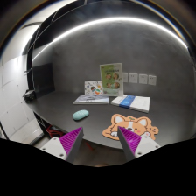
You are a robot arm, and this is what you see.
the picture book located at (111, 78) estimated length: 30.3 cm
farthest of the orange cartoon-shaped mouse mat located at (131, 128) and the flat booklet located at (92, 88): the flat booklet
